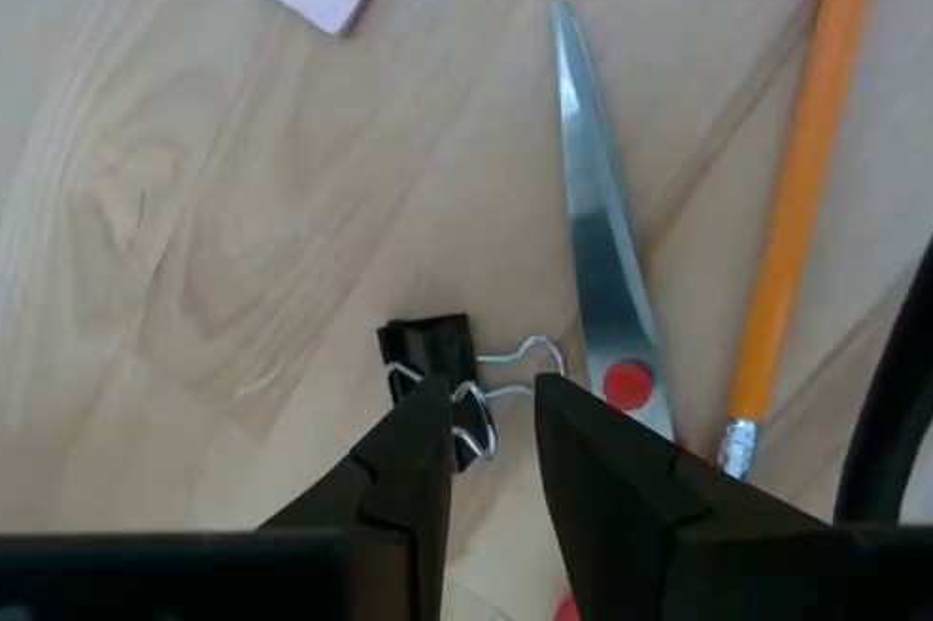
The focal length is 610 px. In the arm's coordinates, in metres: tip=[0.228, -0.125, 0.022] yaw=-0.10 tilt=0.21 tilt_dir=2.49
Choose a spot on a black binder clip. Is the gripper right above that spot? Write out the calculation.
Black binder clip: at (429, 350)
Spot straight below the gripper: (500, 334)
Offset right in the image ≈ -0.017 m
Offset up in the image ≈ -0.004 m
Image right, in the arm's axes = (cos(yaw), sin(yaw)) = (cos(-0.10), sin(-0.10)) = (0.995, -0.100)
Image up, in the arm's axes = (-sin(yaw), cos(yaw)) = (0.100, 0.995)
Move = offset right × image right + offset up × image up = -0.017 × (0.995, -0.100) + (-0.004) × (0.100, 0.995) = (-0.017, -0.002) m
New position = tip + move = (0.228, -0.125) + (-0.017, -0.002) = (0.211, -0.127) m
Length of the move = √((-0.017)² + (-0.002)²) = 0.017 m
Lined up (within 0.02 m)? 0.017 < 0.02, so yes
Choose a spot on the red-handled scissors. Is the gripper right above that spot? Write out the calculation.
Red-handled scissors: at (605, 282)
Spot straight below the gripper: (500, 334)
Offset right in the image ≈ 0.023 m
Offset up in the image ≈ 0.014 m
Image right, in the arm's axes = (cos(yaw), sin(yaw)) = (cos(-0.10), sin(-0.10)) = (0.995, -0.100)
Image up, in the arm's axes = (-sin(yaw), cos(yaw)) = (0.100, 0.995)
Move = offset right × image right + offset up × image up = 0.023 × (0.995, -0.100) + 0.014 × (0.100, 0.995) = (0.024, 0.012) m
New position = tip + move = (0.228, -0.125) + (0.024, 0.012) = (0.252, -0.113) m
Length of the move = √(0.024² + 0.012²) = 0.027 m
Lined up (within 0.02 m)? 0.027 ≥ 0.02, so no
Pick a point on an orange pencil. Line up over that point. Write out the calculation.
Orange pencil: at (794, 187)
Spot straight below the gripper: (500, 334)
Offset right in the image ≈ 0.058 m
Offset up in the image ≈ 0.035 m
Image right, in the arm's axes = (cos(yaw), sin(yaw)) = (cos(-0.10), sin(-0.10)) = (0.995, -0.100)
Image up, in the arm's axes = (-sin(yaw), cos(yaw)) = (0.100, 0.995)
Move = offset right × image right + offset up × image up = 0.058 × (0.995, -0.100) + 0.035 × (0.100, 0.995) = (0.061, 0.029) m
New position = tip + move = (0.228, -0.125) + (0.061, 0.029) = (0.289, -0.096) m
Length of the move = √(0.061² + 0.029²) = 0.068 m
Lined up before moving (within 0.02 m)? 0.068 ≥ 0.02, so no
